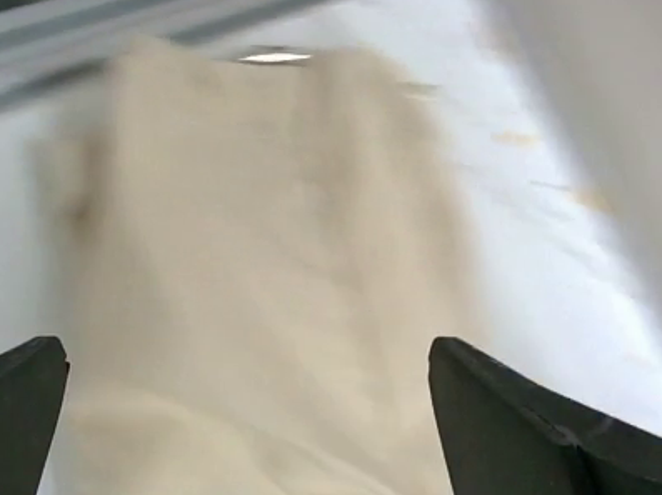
Which way should I jog the tool to line it up with the cloth near column 245, row 289, left or right?
A: left B: right

A: left

How far is the cloth near column 245, row 289 beyond where the jaws currently end, along the gripper axis?
A: 5.2 cm B: 49.2 cm C: 23.3 cm D: 11.0 cm

D: 11.0 cm

